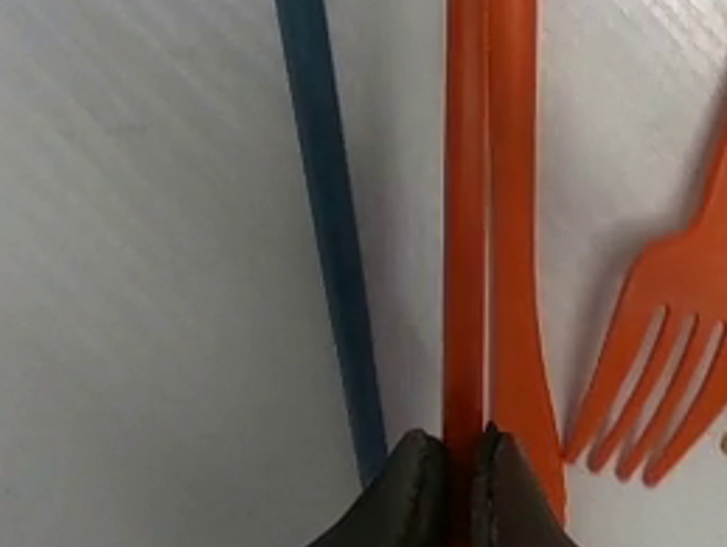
1. Has the thin red utensil @ [467, 68] got more than 3 in of space between it and the camera?
Yes
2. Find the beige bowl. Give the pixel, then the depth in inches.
Can't see any beige bowl
3. Can you see a dark blue utensil?
Yes
